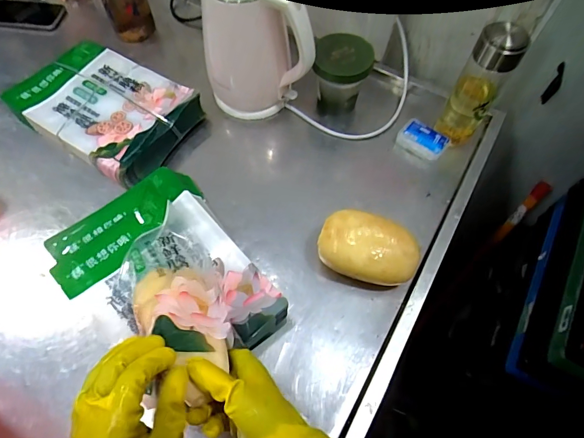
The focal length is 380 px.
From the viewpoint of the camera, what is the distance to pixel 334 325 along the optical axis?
53.6 cm

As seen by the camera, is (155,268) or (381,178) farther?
(381,178)

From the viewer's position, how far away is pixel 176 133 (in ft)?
2.154

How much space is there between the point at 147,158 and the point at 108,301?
0.803 ft

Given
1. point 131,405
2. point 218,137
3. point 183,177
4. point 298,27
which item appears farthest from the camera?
point 218,137

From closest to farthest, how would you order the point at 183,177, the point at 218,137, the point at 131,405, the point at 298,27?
the point at 131,405 → the point at 298,27 → the point at 183,177 → the point at 218,137

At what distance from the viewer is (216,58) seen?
0.636 m

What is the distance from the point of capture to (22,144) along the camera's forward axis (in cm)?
67.6

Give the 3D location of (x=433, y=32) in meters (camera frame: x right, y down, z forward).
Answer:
(0.266, -0.351, 0.719)

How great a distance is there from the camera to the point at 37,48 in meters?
0.801

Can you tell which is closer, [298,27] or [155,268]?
[155,268]

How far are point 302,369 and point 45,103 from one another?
0.630 meters

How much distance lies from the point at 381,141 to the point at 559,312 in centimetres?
39.8

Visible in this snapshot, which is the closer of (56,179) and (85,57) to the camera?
(56,179)

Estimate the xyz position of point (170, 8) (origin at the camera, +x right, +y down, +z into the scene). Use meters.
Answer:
(-0.276, -0.477, 0.867)

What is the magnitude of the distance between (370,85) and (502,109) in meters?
0.249

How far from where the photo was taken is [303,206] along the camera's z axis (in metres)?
0.643

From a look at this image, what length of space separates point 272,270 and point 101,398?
30.6cm

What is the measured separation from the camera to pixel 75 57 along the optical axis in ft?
2.390

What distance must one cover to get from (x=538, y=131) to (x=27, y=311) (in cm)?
94.5

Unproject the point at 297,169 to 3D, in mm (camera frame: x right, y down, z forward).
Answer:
(10, -88, 688)

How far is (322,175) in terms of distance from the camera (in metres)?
0.681

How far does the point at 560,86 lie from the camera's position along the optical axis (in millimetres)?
665
